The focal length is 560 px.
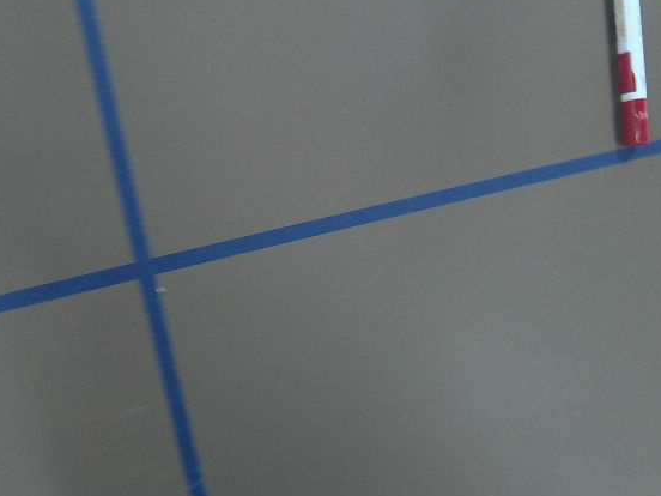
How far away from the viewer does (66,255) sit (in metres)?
0.302

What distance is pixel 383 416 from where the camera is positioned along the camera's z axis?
34.4cm

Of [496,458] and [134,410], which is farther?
[496,458]

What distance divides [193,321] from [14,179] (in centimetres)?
12.3

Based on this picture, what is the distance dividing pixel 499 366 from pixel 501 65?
0.188 meters

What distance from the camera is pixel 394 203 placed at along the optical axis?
1.105ft

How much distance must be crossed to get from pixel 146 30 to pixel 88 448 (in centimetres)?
23.6

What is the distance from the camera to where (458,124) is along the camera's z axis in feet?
1.124

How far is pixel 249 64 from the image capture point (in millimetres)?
316

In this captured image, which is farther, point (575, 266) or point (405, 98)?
point (575, 266)

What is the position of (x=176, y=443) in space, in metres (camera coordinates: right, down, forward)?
(-0.090, 0.114, 0.319)

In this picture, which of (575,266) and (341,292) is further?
(575,266)

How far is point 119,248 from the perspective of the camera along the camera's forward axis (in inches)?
12.08

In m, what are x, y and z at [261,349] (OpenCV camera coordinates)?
(-0.041, 0.060, 0.326)

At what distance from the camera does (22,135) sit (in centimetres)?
29.3

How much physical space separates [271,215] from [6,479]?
21.0cm

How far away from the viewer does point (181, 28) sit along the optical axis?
307 millimetres

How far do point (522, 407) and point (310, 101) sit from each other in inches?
9.29

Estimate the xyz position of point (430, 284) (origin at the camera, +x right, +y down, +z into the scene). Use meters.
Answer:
(0.062, 0.023, 0.345)

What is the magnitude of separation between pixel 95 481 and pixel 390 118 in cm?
27.2

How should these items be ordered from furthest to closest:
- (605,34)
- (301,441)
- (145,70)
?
1. (605,34)
2. (301,441)
3. (145,70)

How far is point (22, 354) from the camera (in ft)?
0.983

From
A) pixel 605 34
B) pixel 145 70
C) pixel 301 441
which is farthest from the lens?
pixel 605 34
